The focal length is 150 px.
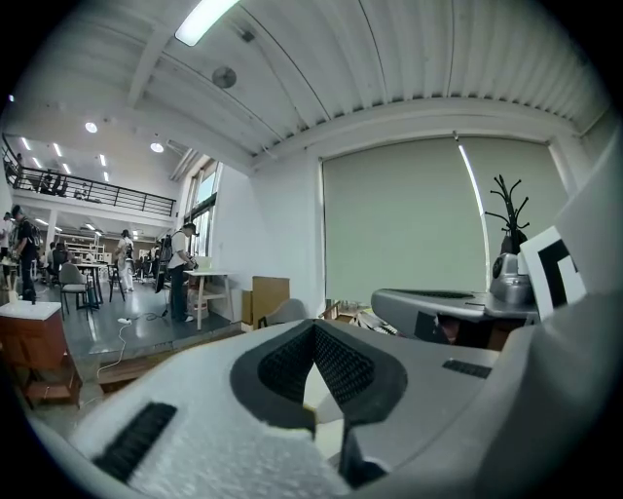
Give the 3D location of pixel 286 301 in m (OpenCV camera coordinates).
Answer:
(-0.278, 0.606, 1.580)

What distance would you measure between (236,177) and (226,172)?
55.2 cm

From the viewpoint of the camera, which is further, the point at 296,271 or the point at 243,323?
the point at 243,323

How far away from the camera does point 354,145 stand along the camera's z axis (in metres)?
1.463

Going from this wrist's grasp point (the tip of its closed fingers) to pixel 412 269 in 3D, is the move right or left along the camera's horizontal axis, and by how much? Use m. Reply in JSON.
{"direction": "right", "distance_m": 0.954}

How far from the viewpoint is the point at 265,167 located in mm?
2041

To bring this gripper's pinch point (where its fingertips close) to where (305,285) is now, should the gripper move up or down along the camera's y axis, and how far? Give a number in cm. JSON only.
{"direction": "down", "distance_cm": 35.1}

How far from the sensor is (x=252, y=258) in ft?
6.589

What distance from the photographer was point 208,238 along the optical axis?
3.429m

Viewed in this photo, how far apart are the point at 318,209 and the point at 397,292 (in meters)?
1.599

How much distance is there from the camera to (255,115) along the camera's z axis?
50.90 inches

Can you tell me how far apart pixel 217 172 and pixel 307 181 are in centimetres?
352.2

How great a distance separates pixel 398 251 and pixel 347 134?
4.742ft

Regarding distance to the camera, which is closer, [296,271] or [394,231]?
[394,231]

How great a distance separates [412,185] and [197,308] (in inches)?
127.21

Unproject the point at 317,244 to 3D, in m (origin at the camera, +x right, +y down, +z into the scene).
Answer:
(0.069, -0.039, 1.574)

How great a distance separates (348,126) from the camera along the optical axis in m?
1.329

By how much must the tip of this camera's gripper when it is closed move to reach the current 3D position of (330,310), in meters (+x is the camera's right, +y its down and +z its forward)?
(0.152, 0.475, 1.064)

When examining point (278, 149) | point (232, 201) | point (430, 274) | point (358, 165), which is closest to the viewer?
point (430, 274)

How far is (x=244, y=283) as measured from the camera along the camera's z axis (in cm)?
205.9

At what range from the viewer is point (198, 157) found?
155.57 inches

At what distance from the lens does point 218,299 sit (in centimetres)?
210.5

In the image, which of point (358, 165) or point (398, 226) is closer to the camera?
point (398, 226)

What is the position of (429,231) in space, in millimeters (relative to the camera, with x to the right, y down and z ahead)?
(1126, -155, 1173)

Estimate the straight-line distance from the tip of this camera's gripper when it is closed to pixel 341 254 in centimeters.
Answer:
151.3

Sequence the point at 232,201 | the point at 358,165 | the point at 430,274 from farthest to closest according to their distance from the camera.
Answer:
the point at 232,201 → the point at 358,165 → the point at 430,274

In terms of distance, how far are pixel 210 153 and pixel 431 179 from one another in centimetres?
263.7
